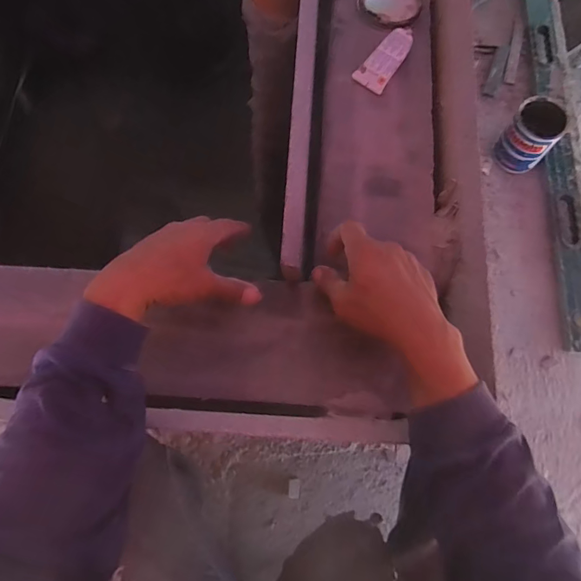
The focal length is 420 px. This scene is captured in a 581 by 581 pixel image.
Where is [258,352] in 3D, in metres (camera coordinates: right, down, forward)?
(-0.035, 0.069, 0.466)

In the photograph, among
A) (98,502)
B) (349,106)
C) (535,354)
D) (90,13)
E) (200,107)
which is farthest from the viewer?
(200,107)

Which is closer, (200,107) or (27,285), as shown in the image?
(27,285)

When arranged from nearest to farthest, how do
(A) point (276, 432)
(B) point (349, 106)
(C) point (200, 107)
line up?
(A) point (276, 432), (B) point (349, 106), (C) point (200, 107)

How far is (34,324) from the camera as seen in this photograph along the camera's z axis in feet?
1.574

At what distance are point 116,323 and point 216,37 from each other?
1654 millimetres

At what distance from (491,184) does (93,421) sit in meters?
0.913

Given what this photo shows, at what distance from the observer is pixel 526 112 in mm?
838

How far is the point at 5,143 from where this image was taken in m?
1.556

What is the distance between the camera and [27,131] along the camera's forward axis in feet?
5.306

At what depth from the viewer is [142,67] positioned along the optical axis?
170.1 cm

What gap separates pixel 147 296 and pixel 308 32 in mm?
399

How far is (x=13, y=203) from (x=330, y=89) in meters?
1.563

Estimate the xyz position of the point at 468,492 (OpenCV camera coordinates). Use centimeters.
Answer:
(13.5, 15.3, 31.8)

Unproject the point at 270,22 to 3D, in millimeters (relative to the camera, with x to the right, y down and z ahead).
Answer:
(-34, -448, 703)

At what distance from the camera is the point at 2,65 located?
1.495m

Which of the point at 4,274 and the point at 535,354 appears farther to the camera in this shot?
the point at 535,354

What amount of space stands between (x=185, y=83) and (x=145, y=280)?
1663 mm

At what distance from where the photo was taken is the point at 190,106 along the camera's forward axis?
1793 millimetres

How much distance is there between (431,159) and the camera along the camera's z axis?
0.532 metres

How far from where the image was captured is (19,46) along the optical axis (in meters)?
1.525

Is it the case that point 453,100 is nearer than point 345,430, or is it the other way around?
point 345,430

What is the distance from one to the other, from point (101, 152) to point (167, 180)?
293 mm
